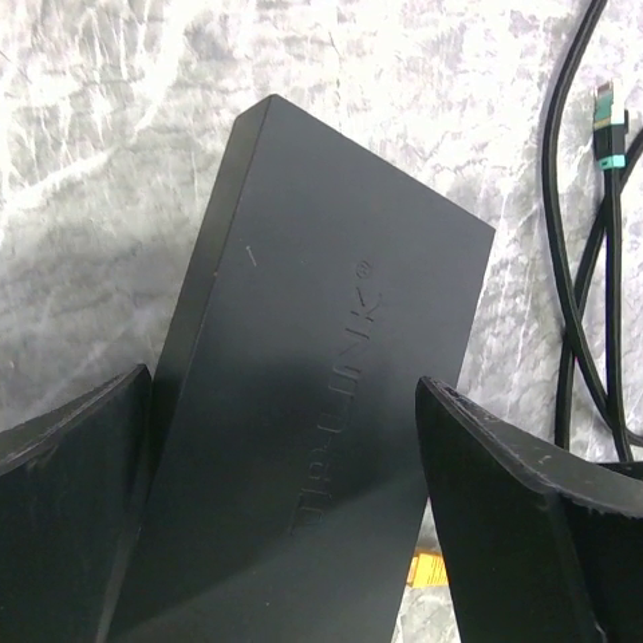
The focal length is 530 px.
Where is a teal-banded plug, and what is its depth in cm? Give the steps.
Pixel: (611, 117)
Opposite edges: (610, 82), (610, 169)
Size in pixels = 169 − 82 = 87 px
Real size ≈ 4.3 cm
Depth = focal length × real size ÷ size in pixels = 530 × 4.3 ÷ 87 = 26.2 cm
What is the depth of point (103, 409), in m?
0.116
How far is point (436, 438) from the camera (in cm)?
12.7
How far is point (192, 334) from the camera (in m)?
0.134
